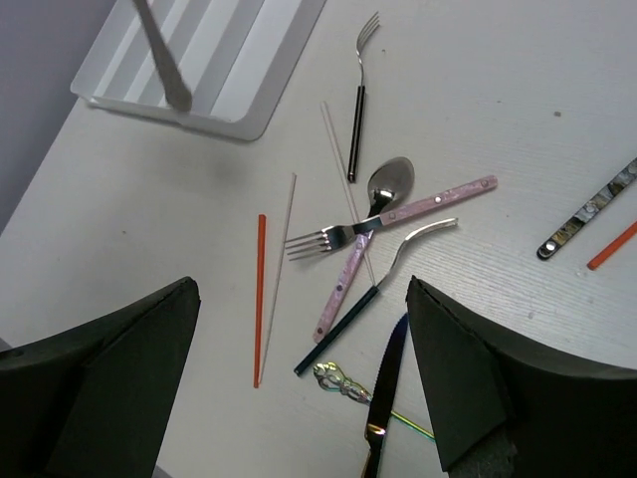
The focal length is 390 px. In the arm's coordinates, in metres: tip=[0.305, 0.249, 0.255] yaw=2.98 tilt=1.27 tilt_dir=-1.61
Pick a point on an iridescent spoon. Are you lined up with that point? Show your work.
Iridescent spoon: pixel (330, 377)
Going straight down, the gripper lands at: (403, 350)
Gap right in the picture ≈ -0.071 m
Gap up in the picture ≈ -0.024 m
Picture right, in the arm's axes = (cos(yaw), sin(yaw)) = (cos(2.98), sin(2.98)) = (-0.987, 0.161)
Picture up, in the arm's axes = (-sin(yaw), cos(yaw)) = (-0.161, -0.987)
Move = gap right · picture right + gap up · picture up = -0.071 · (-0.987, 0.161) + (-0.024) · (-0.161, -0.987) = (0.074, 0.012) m
Target = tip + move = (0.305, 0.249) + (0.074, 0.012) = (0.379, 0.261) m
Length of the move = √(0.074² + 0.012²) = 0.075 m
Lined up (within 0.02 m)? 0.075 ≥ 0.02, so no
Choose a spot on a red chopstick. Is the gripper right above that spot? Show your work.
Red chopstick: pixel (600, 256)
Going straight down, the gripper lands at: (403, 350)
Gap right in the picture ≈ 0.169 m
Gap up in the picture ≈ 0.070 m
Picture right, in the arm's axes = (cos(yaw), sin(yaw)) = (cos(2.98), sin(2.98)) = (-0.987, 0.161)
Picture up, in the arm's axes = (-sin(yaw), cos(yaw)) = (-0.161, -0.987)
Move = gap right · picture right + gap up · picture up = 0.169 · (-0.987, 0.161) + 0.070 · (-0.161, -0.987) = (-0.178, -0.042) m
Target = tip + move = (0.305, 0.249) + (-0.178, -0.042) = (0.127, 0.207) m
Length of the move = √((-0.178)² + (-0.042)²) = 0.183 m
Lined up (within 0.02 m)? 0.183 ≥ 0.02, so no
